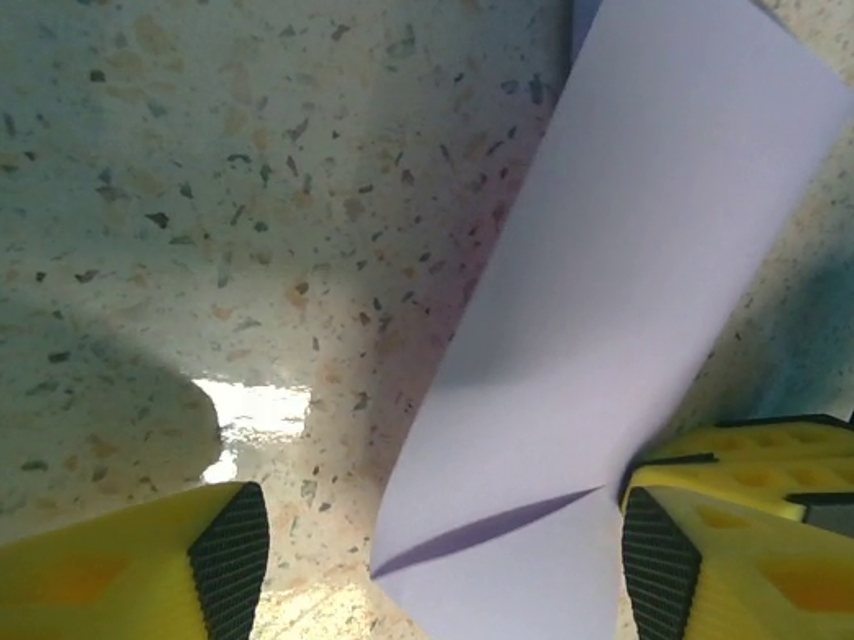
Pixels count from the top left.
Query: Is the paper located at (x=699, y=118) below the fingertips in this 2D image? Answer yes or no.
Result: No.
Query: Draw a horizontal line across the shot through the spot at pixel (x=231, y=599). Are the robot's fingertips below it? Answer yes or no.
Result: No.
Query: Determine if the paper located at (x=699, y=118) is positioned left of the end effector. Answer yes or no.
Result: No.
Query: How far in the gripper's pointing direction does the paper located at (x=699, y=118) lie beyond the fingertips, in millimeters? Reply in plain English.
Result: The axial distance from the jaws to the paper located at (x=699, y=118) is 69 mm.
